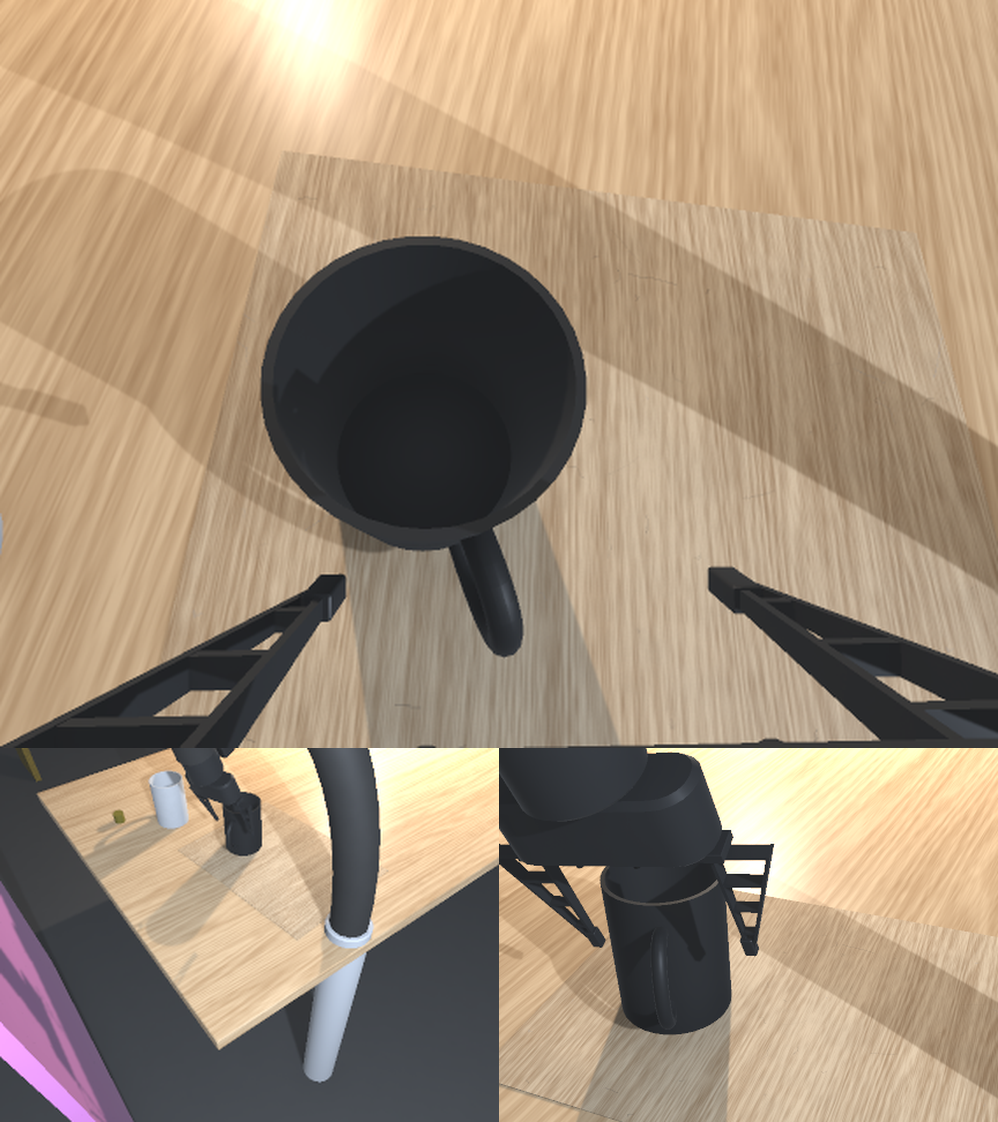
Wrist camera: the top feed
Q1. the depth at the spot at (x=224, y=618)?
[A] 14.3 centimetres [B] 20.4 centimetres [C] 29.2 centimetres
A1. B

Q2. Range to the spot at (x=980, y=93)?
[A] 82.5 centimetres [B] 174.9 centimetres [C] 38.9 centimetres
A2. C

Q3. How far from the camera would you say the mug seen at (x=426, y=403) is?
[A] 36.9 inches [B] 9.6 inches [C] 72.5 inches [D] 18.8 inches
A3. B

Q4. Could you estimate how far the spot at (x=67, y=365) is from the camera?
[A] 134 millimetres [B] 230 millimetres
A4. B

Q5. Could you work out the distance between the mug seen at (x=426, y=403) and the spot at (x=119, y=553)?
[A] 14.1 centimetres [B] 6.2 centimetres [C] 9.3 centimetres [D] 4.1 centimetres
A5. A

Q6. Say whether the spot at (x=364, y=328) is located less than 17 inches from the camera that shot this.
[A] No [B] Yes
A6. B

